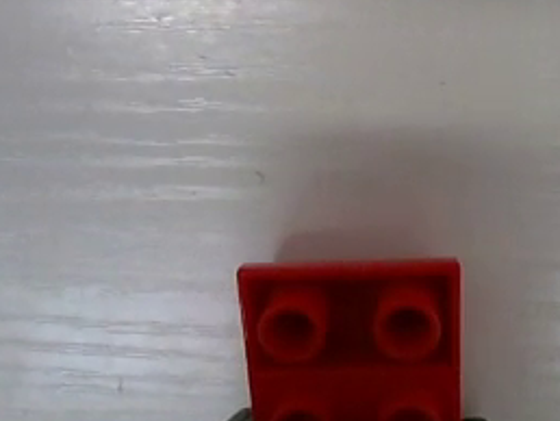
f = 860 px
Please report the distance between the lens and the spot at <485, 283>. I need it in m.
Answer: About 0.135 meters
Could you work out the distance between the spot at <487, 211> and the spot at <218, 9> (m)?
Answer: About 0.050 meters
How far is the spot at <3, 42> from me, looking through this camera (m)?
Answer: About 0.135 meters
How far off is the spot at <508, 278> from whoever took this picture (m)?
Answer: About 0.134 meters
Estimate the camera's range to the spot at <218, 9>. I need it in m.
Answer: About 0.129 meters
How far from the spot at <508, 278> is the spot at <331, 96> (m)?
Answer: About 0.040 meters
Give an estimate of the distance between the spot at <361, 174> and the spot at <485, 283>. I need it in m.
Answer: About 0.027 meters
